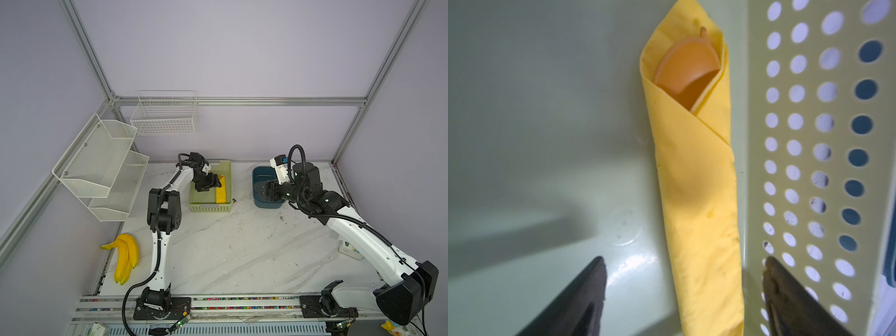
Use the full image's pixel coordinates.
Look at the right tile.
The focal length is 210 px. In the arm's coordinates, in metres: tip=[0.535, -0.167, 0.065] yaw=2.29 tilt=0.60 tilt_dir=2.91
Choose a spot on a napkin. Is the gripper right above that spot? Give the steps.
Napkin: pixel (697, 178)
Where the gripper would land: (667, 249)
Error right in the picture ≈ 0.012 m
Error up in the picture ≈ 0.037 m
Picture right, in the arm's axes = (cos(yaw), sin(yaw)) = (cos(2.29), sin(2.29)) = (-0.659, 0.752)
Picture up, in the arm's axes = (-sin(yaw), cos(yaw)) = (-0.752, -0.659)
Move = error right × picture right + error up × picture up = 0.012 × (-0.659, 0.752) + 0.037 × (-0.752, -0.659) = (-0.036, -0.015) m
Goal = tip + move = (0.535, -0.167) + (-0.036, -0.015) = (0.499, -0.182) m
Distance to move = √((-0.036)² + (-0.015)²) = 0.039 m
Lined up (within 0.02 m)? 0.039 ≥ 0.02, so no
